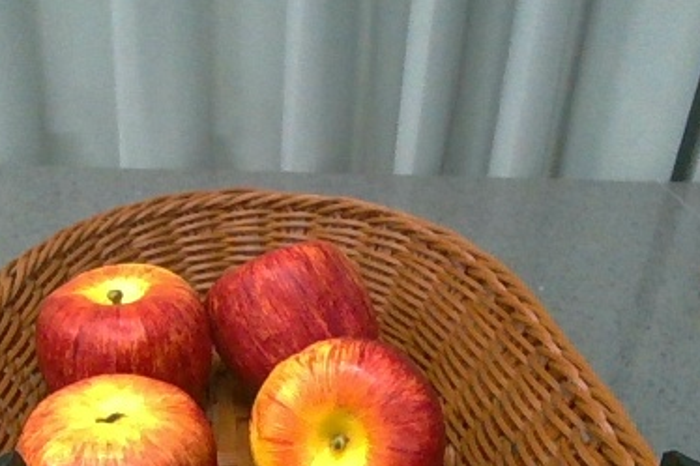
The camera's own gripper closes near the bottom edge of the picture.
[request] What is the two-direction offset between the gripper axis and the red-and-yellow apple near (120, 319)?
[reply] You'd move 6.3cm left and 7.8cm down.
